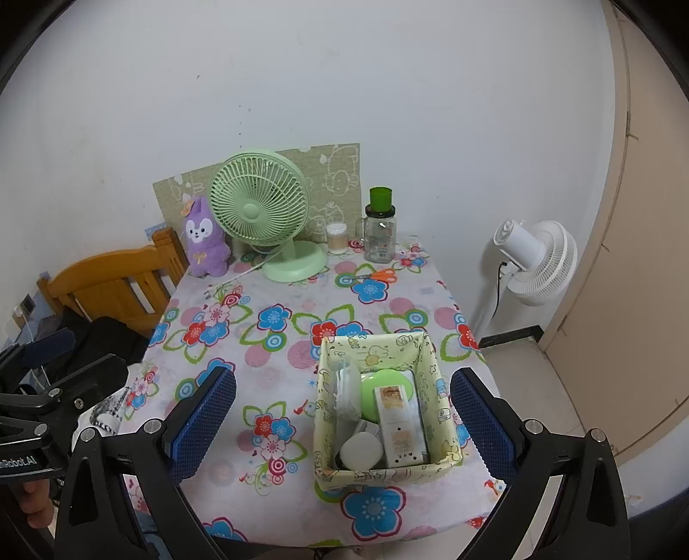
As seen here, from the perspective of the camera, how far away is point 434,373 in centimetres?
31.8

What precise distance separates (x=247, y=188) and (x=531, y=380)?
1.489 meters

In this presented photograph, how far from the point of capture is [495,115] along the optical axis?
1.770 ft

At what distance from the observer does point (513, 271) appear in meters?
0.709

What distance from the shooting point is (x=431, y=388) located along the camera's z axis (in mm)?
319

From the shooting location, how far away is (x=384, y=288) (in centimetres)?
60.0

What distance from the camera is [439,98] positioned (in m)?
0.521

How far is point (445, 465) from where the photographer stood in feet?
0.739

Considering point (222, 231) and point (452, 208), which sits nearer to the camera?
point (222, 231)

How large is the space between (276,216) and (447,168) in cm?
50.9

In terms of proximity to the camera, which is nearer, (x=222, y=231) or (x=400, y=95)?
(x=400, y=95)

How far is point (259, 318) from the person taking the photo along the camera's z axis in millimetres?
556

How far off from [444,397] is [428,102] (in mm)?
675

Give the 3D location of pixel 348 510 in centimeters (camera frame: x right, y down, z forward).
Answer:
(0.8, 28.6, 26.6)

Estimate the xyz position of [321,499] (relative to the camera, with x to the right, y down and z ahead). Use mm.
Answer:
(-28, 277, 281)

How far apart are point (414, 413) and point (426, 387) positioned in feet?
0.198

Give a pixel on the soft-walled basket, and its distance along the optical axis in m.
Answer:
(435, 374), 0.315 m

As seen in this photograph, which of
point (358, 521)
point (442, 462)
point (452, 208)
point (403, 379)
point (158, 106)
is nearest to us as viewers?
point (442, 462)
